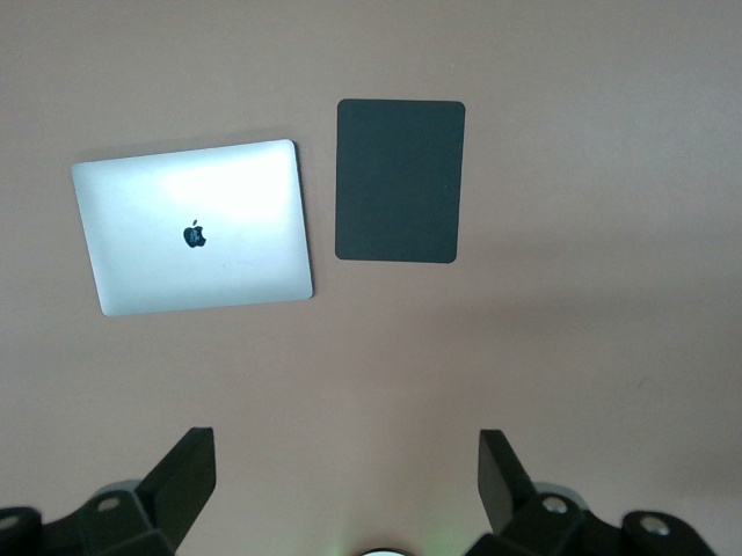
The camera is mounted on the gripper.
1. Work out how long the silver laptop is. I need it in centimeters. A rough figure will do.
30
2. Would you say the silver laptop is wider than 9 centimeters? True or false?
True.
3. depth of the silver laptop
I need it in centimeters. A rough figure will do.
60
